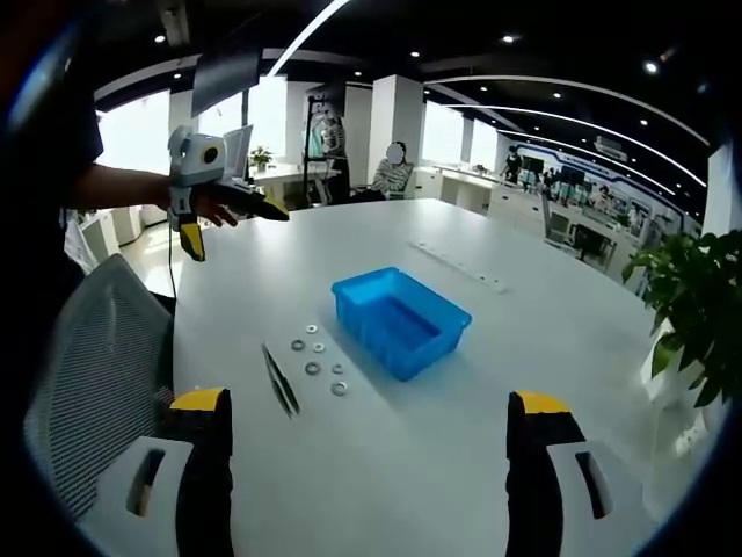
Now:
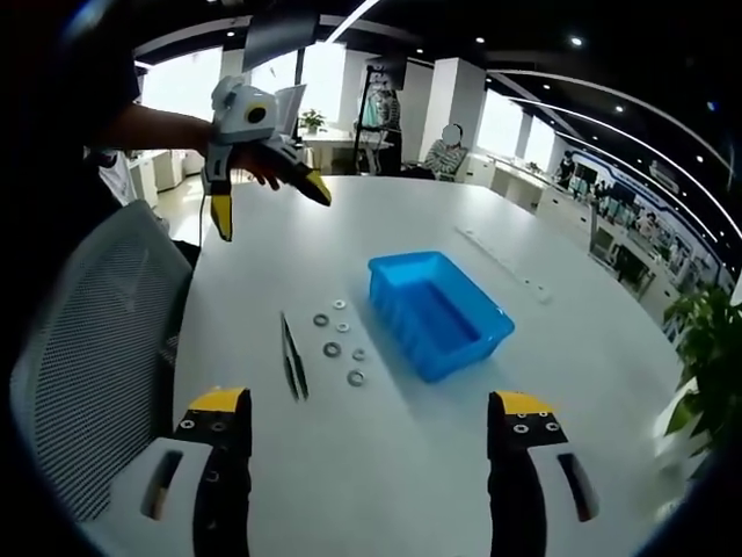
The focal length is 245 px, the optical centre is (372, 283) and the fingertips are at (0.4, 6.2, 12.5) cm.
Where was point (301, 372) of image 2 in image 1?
[290, 392]
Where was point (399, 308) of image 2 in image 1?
[366, 322]
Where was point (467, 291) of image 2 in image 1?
[426, 298]
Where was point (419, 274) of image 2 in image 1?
[379, 290]
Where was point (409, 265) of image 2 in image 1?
[369, 283]
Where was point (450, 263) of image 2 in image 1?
[406, 276]
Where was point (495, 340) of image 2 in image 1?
[457, 334]
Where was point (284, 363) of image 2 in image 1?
[273, 387]
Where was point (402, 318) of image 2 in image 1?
[370, 331]
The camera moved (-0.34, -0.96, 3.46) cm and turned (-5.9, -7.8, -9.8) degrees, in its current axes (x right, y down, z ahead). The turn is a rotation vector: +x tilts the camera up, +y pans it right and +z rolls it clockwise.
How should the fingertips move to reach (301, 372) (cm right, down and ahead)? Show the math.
Same point in image 1: (290, 392)
Lens distortion: too large to triangulate
Estimated depth ≈ 23.0 cm
Right of the camera ≈ -7.3 cm
Down from the camera ≈ 9.1 cm
From the fingertips = (right, down, depth) − fingertips = (-7.3, 9.1, 23.0) − (0.4, 6.2, 12.5) = (-7.7, 2.9, 10.5) cm
Between the fingers? no
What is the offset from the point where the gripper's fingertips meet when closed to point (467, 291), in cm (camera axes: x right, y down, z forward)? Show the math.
Same point in image 1: (426, 298)
Lens distortion: small
Corrected for the turn = (426, 298) rotated by (5.9, 7.8, 9.8) degrees = (461, 285)
Disparity in x = 461 − 467 = -6 px, too small to triangulate
Estimated depth ≈ 31.1 cm
Right of the camera ≈ 12.7 cm
Down from the camera ≈ 1.1 cm
From the fingertips = (right, down, depth) − fingertips = (12.7, 1.1, 31.1) − (0.4, 6.2, 12.5) = (12.3, -5.1, 18.6) cm
Between the fingers? no
